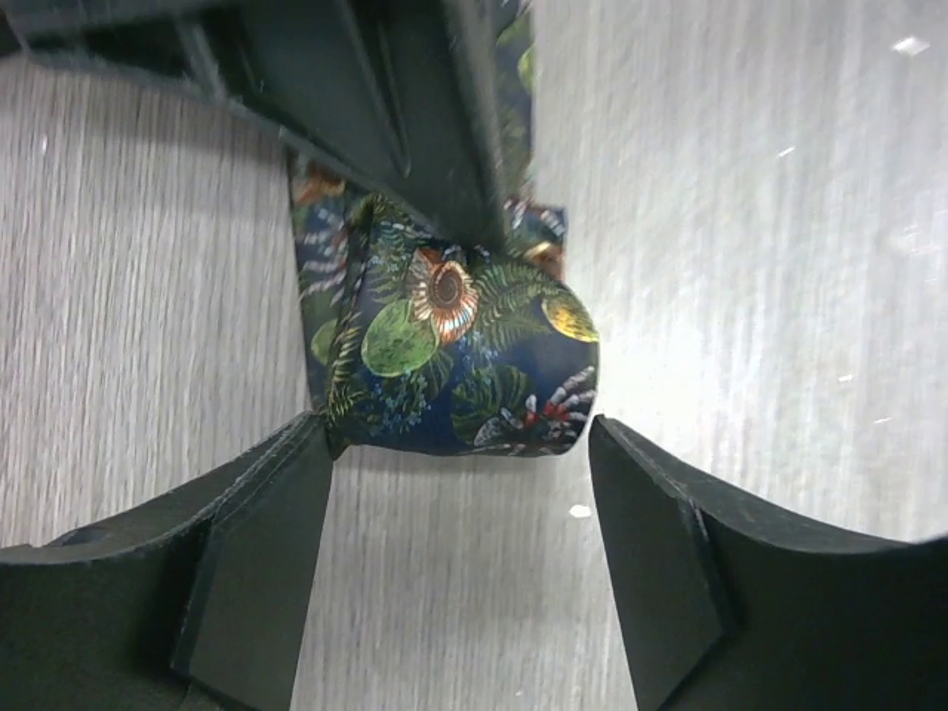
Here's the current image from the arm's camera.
Q: how far forward must the claw go to be level with the fabric located at x=446, y=348
A: 0.009m.
Q: Is the fabric located at x=446, y=348 within 0.05m of the gripper's line of approach? Return a boolean.
A: True
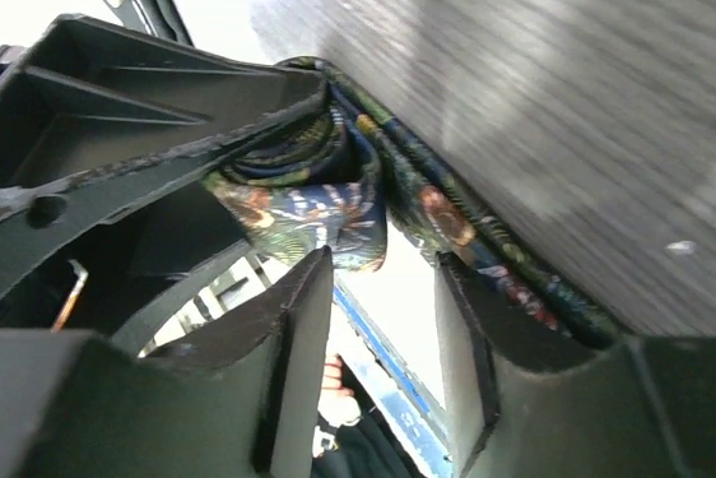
Q: how far forward must the claw go to be level with the fabric located at x=320, y=182
A: 0.013m.
Q: Is the fabric located at x=320, y=182 within 0.04m of the gripper's line of approach? Return a boolean.
A: True
